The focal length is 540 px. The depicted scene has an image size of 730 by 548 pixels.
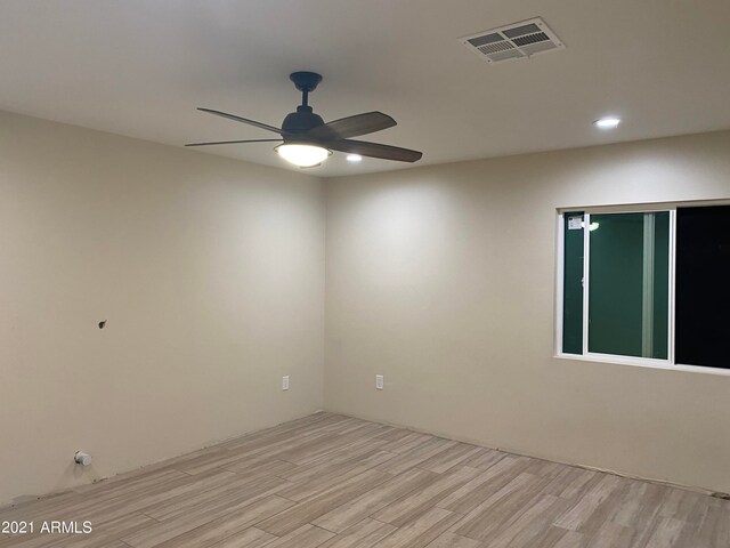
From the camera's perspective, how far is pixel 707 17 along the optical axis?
2018 millimetres

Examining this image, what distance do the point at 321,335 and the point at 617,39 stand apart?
13.6 feet

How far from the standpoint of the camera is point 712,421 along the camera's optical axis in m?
3.69

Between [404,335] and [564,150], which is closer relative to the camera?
[564,150]

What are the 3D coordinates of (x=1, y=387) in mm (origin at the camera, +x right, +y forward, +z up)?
(-2267, 3350, -708)

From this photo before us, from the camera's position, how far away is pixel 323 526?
317 centimetres

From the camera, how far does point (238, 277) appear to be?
4.82 metres

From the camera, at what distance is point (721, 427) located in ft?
12.0

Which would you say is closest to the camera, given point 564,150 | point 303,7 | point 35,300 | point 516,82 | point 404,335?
point 303,7

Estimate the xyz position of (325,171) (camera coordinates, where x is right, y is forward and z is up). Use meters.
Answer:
(-0.39, 5.28, 1.00)

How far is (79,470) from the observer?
3719 millimetres

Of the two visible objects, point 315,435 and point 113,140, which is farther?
point 315,435

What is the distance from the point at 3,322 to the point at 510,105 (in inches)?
133

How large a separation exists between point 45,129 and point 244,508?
276 cm

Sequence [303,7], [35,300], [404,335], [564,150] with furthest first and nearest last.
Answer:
[404,335], [564,150], [35,300], [303,7]

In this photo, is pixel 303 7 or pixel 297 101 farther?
pixel 297 101

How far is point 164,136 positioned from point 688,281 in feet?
13.0

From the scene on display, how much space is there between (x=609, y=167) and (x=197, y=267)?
11.0 feet

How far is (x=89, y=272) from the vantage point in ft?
12.3

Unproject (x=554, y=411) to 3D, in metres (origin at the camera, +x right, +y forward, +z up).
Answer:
(1.53, 4.32, -1.11)

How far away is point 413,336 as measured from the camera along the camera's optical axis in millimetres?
5113

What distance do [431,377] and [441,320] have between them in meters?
0.55

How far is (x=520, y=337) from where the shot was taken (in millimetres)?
4488
